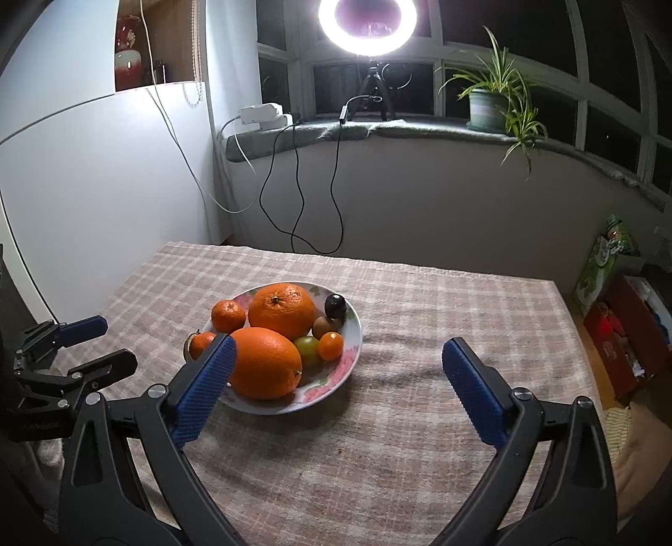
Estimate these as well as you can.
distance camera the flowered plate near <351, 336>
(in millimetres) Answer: The distance from the camera to the flowered plate near <351, 336> is 256 mm.
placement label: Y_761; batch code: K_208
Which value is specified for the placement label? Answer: It is Y_761.
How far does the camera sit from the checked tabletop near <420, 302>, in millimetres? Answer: Along the camera's viewing axis, the checked tabletop near <420, 302> is 328 mm out.
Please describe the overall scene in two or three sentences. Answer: A plate of assorted fruit rests on a table covered with a checked cloth, with dark gripper arms bearing blue pads in the foreground. Behind the table, a lit ring light and a potted plant stand on a ledge beneath curved windows. White cabinetry is on the left, and a reddish box with various items is on the right.
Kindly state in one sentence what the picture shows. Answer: The picture shows robotic grippers positioned around a cloth-covered table that holds a plate of fruit, in a room with dark windows.
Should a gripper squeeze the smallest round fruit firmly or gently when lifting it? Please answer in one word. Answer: Gently
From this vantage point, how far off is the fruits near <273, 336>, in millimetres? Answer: Relative to the camera, the fruits near <273, 336> sits at a depth of 209 mm.
